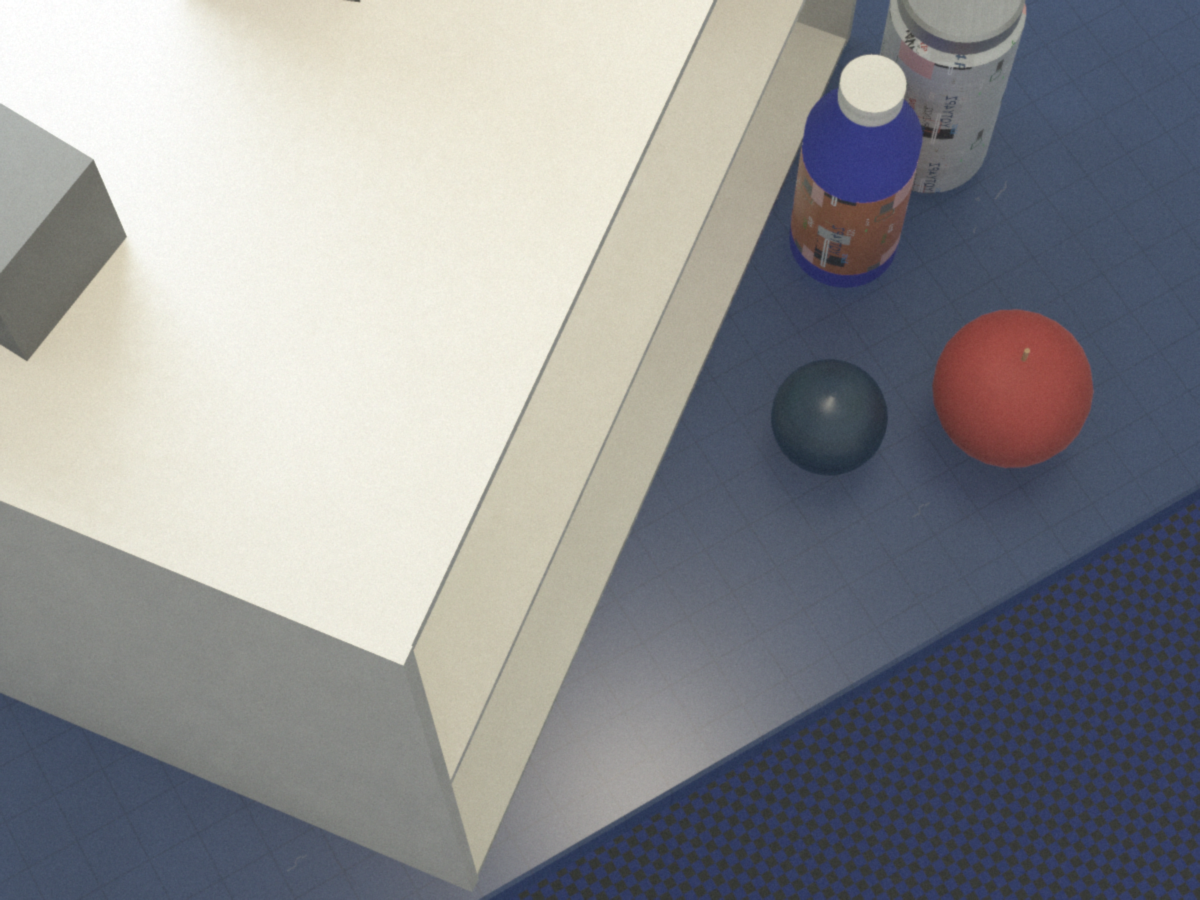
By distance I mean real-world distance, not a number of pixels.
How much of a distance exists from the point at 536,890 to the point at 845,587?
2.927 ft

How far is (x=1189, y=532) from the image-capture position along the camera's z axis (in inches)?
82.25

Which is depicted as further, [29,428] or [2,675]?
[2,675]

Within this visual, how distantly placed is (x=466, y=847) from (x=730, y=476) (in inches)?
9.76

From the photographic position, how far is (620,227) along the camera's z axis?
3.339 feet

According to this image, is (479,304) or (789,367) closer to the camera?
(479,304)

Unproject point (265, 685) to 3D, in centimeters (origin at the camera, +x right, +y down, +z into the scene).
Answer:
(-12.3, 8.6, 87.2)

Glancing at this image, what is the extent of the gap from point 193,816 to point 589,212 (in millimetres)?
437

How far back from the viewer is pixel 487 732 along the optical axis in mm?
1125

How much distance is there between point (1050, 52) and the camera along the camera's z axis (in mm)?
1265

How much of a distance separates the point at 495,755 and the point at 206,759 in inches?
5.39

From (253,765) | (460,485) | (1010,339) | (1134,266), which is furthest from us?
(1134,266)

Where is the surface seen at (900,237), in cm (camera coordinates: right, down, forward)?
(15.5, -10.9, 122.6)

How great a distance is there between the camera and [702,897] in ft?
6.48

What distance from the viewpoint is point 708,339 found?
47.17 inches

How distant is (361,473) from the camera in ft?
2.56

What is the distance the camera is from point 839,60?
126.4cm

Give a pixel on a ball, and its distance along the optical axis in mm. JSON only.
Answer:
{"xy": [829, 417], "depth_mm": 1131}
